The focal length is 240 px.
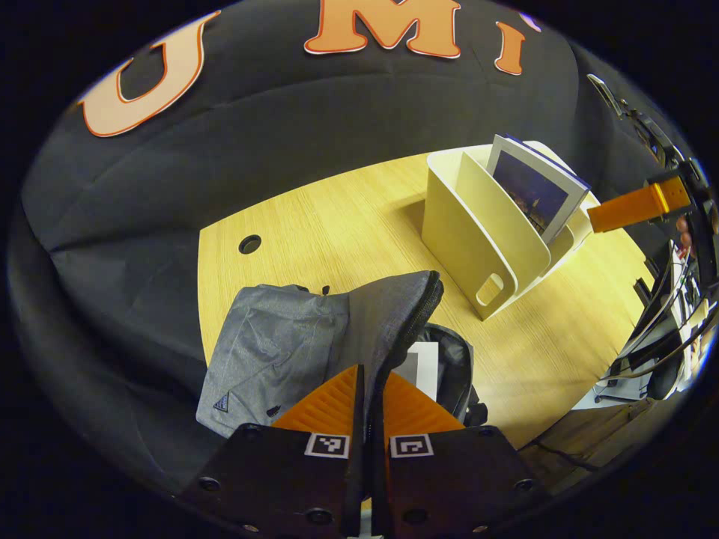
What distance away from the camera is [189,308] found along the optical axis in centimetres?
64.5

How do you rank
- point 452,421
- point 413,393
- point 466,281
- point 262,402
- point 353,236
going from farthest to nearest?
point 353,236, point 466,281, point 262,402, point 413,393, point 452,421

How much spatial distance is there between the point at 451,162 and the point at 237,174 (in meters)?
0.45

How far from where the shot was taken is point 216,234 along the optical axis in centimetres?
54.2

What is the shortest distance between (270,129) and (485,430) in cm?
56.7

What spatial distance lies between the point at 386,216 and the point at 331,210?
13.0cm

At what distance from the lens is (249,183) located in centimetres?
50.1

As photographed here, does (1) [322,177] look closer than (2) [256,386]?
No

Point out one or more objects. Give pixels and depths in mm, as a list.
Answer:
- schoolbag (305,344): 325 mm

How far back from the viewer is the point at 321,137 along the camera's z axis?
46.6 cm

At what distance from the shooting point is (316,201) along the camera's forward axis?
562 mm

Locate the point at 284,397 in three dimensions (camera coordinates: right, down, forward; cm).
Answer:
(-10.5, 20.0, 27.7)

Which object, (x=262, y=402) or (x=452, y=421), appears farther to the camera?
(x=262, y=402)

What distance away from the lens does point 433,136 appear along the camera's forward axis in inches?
22.38

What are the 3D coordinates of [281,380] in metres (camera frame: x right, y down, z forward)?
(-0.111, 0.178, 0.292)

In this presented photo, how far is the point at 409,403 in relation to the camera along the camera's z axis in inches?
3.72

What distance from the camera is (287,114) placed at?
0.37 metres

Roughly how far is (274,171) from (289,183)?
64 mm
